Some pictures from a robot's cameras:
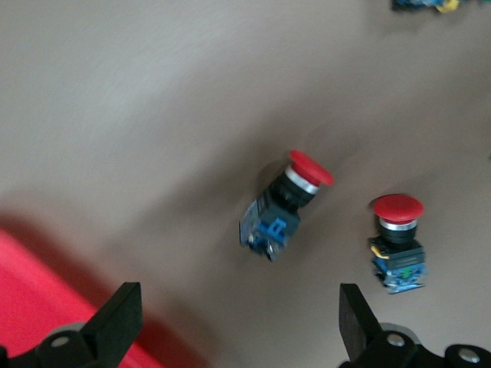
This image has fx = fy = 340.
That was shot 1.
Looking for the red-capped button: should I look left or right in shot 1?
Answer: right
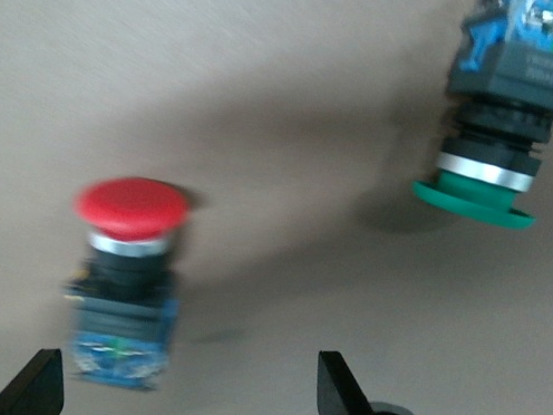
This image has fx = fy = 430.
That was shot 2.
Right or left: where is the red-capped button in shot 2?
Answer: left
